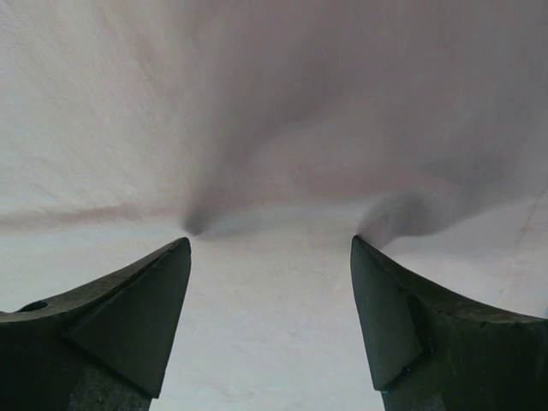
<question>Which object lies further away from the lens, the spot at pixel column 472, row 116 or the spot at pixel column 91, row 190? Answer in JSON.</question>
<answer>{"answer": "spot at pixel column 91, row 190"}</answer>
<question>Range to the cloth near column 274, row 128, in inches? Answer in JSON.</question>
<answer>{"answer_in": 4.5}</answer>
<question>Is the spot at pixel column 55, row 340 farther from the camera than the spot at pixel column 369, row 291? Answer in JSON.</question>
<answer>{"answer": false}</answer>
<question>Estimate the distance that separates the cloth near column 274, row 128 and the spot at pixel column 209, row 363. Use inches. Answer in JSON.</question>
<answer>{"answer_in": 8.4}</answer>
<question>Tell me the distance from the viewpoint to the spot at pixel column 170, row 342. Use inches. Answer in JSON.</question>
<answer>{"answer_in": 4.8}</answer>
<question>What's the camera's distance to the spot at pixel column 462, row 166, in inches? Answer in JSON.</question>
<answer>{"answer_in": 4.6}</answer>
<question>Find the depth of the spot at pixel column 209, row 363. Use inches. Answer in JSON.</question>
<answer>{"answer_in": 10.2}</answer>
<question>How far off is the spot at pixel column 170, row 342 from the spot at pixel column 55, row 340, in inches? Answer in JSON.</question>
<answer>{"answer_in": 2.6}</answer>
